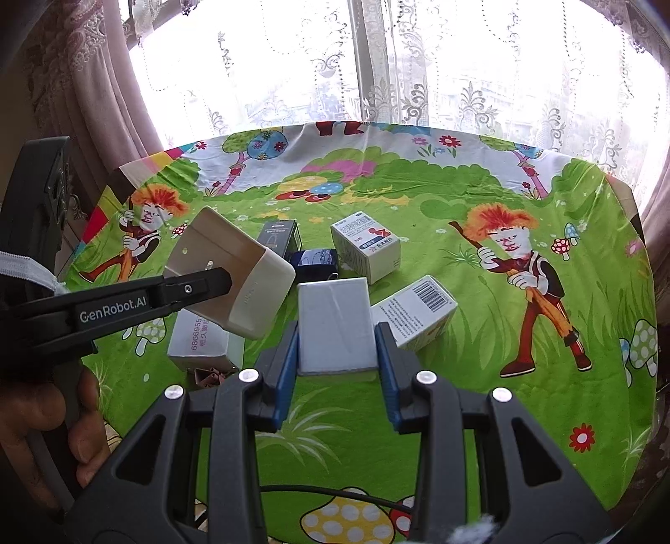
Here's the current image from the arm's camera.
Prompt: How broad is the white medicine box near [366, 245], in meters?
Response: 0.054 m

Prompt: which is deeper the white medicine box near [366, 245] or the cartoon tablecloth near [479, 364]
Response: the white medicine box

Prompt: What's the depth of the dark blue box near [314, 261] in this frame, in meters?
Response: 0.257 m

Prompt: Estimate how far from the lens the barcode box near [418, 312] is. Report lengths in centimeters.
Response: 18.3 cm

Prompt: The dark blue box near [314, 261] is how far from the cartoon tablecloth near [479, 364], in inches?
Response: 7.2 in

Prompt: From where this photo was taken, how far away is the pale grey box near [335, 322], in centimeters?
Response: 11.0 cm

